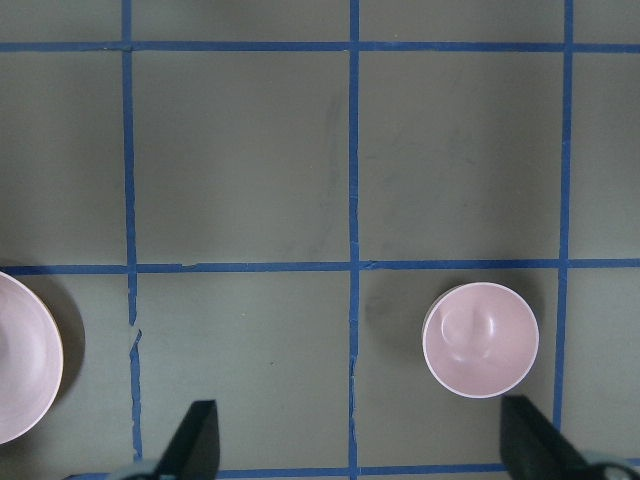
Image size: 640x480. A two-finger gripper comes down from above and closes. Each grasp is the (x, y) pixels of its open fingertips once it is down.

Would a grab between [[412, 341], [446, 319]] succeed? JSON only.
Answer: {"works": false, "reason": "off_balance"}

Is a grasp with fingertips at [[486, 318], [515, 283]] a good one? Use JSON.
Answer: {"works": true}

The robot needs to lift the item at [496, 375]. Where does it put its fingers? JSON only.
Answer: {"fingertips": [[430, 383], [455, 351]]}

